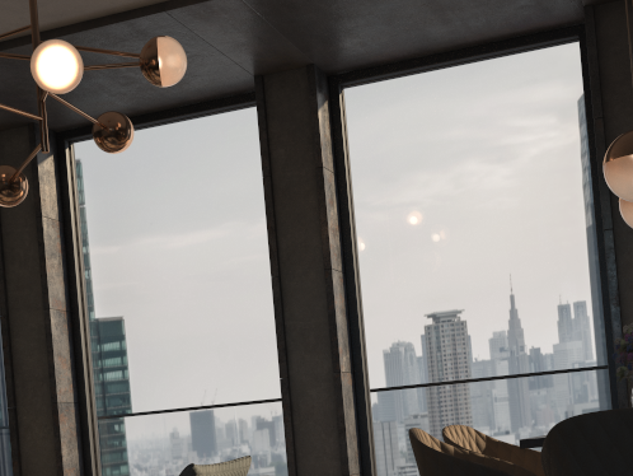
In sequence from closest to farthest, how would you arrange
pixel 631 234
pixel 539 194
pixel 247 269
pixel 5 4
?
pixel 5 4 → pixel 631 234 → pixel 539 194 → pixel 247 269

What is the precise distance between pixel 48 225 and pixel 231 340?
1.43 m

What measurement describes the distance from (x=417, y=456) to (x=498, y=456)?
1.02m

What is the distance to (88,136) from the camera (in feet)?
24.9

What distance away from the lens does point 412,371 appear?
6.65 meters

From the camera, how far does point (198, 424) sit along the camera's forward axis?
7055 millimetres

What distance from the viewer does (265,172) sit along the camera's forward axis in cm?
681

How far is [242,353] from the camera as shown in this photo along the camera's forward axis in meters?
7.03

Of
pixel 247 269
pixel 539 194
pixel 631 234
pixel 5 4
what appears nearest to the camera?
pixel 5 4

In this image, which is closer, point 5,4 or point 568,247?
point 5,4

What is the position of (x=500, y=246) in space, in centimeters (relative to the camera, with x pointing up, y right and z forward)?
(-5, 106, 659)

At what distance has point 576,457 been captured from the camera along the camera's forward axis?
118 inches

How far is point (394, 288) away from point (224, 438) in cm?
143

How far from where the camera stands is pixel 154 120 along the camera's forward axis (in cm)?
740

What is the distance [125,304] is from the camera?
7.34m

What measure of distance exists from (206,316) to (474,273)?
1.72 meters

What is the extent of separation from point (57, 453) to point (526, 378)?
9.77ft

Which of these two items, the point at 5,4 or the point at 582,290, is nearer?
the point at 5,4

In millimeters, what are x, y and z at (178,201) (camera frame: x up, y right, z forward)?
(225, -885, 7314)

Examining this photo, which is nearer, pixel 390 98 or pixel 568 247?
pixel 568 247

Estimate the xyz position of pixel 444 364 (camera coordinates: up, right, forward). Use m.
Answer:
(-0.74, 0.75, 6.60)

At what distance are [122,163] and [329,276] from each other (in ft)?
5.78

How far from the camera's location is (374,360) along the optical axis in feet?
22.1
